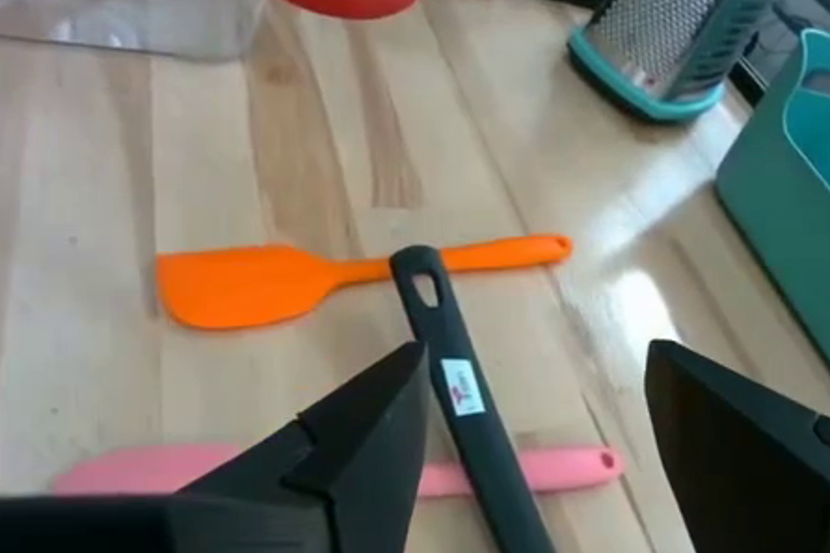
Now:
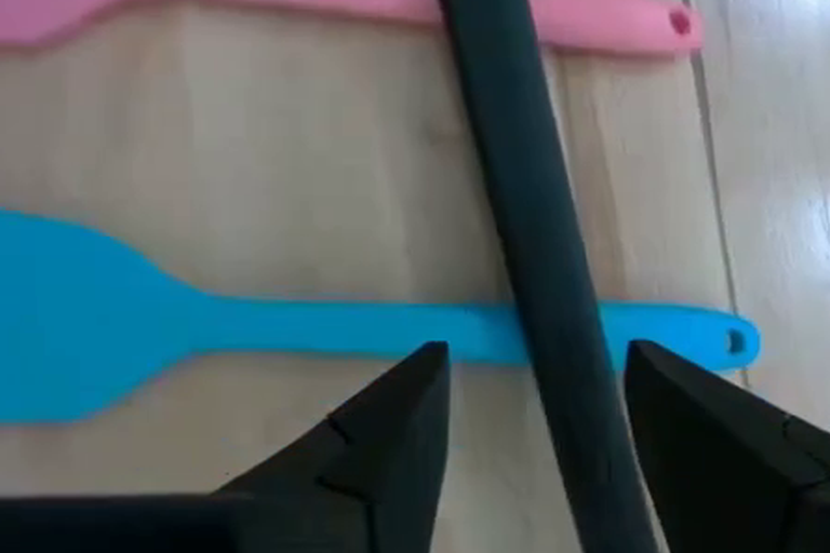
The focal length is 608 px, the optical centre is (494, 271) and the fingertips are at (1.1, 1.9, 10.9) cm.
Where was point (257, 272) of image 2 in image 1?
out of view
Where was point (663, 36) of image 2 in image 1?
[599, 471]
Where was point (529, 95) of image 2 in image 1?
[530, 522]
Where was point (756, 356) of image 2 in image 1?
out of view
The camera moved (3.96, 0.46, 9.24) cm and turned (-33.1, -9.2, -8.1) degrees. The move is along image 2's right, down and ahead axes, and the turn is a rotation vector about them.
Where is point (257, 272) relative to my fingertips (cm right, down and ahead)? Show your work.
Same point in image 1: out of view, so can't triangulate
Depth ≈ 13.1 cm
Right of the camera = (x - centre x) * depth / focal length = (257 - 494) * 13.1 / 608 = -5.1 cm
Down from the camera = (y - centre y) * depth / focal length = (272 - 271) * 13.1 / 608 = 0.0 cm
From the fingertips = (right, down, depth) - fingertips = (-5.1, 0.0, 13.1) - (1.1, 1.9, 10.9) = (-6.2, -1.9, 2.2) cm
Is that point where the fingertips would close? no
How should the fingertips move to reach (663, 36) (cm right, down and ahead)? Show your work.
Same point in image 1: (599, 471)
Lens distortion: small
Without the rotation = (599, 471) rotated by (33.1, 9.2, 8.1) degrees = (697, 131)
Parallax in y = 131 - 36 = 95 px
Pixels from centre = 131 - 271 = -140 px
Depth = (focal length * move down - pixels from centre * move ahead) / parallax = (608 * 0.46 - (-140) * 9.24) / 95 = (279.68 - (-1293.6)) / 95 = 1573.28 / 95 = 16.6 cm
Right of the camera = (x - centre x) * depth / focal length = (663 - 494) * 16.6 / 608 = 4.6 cm
Down from the camera = (y - centre y) * depth / focal length = (36 - 271) * 16.6 / 608 = -6.4 cm
From the fingertips = (right, down, depth) - fingertips = (4.6, -6.4, 16.6) - (1.1, 1.9, 10.9) = (3.5, -8.3, 5.7) cm
Is that point where the fingertips would close? no
